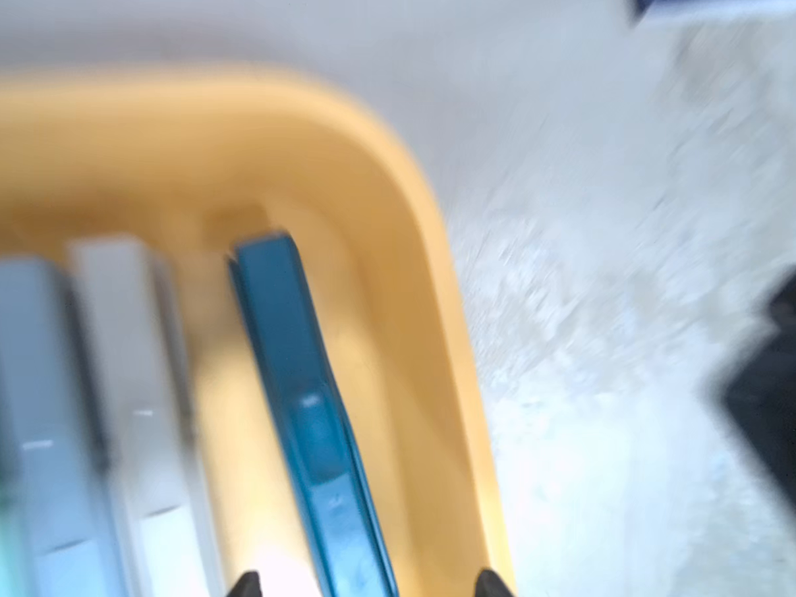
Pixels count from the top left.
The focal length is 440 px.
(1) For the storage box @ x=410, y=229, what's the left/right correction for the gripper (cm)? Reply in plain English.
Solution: My estimate is 1.0 cm to the right.
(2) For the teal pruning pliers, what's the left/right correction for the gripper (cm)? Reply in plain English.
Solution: My estimate is 2.6 cm to the left.
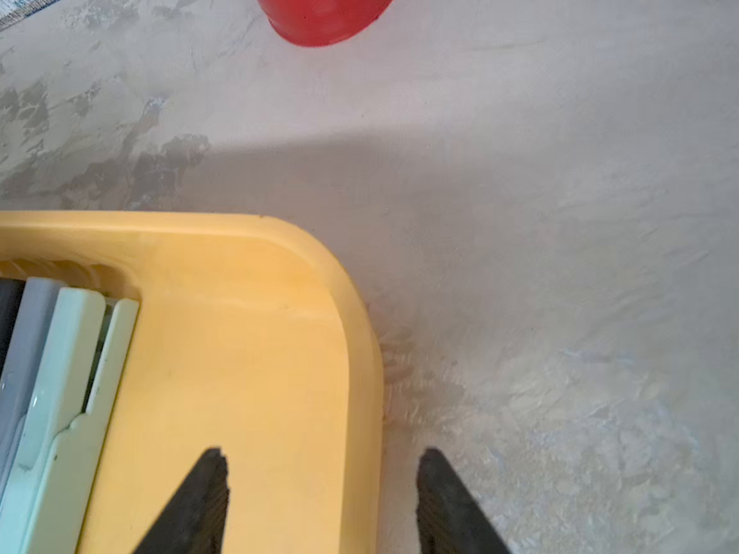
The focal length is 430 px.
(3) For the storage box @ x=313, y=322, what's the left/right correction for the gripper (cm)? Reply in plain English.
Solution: My estimate is 0.5 cm to the left.
